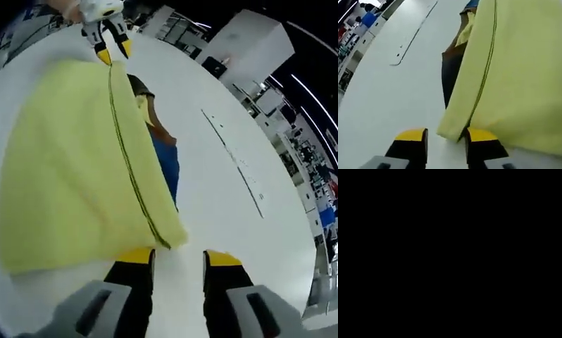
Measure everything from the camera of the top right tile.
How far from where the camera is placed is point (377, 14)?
188.8 cm

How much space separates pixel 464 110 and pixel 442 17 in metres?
0.260

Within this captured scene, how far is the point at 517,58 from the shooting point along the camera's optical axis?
0.136m

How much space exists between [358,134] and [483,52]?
0.381 m

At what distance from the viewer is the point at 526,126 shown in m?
0.099

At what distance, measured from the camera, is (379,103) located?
0.269 m

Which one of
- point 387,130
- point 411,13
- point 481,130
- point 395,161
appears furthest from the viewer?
point 411,13

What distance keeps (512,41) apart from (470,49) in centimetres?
6.5

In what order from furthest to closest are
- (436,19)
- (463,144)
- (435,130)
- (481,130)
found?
(436,19) → (435,130) → (463,144) → (481,130)

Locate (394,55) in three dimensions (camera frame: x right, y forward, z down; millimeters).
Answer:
(-169, 345, -87)

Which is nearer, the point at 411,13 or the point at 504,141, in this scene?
the point at 504,141

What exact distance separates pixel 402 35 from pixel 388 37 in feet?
0.537

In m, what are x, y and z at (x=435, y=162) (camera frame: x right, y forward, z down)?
(-0.017, 0.135, 0.097)

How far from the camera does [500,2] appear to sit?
0.198 meters

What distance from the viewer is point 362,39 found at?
161.9 centimetres

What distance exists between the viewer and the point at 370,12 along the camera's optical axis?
1727 millimetres

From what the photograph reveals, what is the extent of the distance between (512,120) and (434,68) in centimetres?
15.3

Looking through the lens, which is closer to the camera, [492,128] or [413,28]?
[492,128]

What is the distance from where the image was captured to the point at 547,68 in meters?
0.109

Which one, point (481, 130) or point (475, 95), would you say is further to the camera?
point (475, 95)

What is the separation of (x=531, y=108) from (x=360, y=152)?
1.227 feet

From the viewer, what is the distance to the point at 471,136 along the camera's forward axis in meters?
0.097

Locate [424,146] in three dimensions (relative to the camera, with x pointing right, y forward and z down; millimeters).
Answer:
(-20, 90, 49)
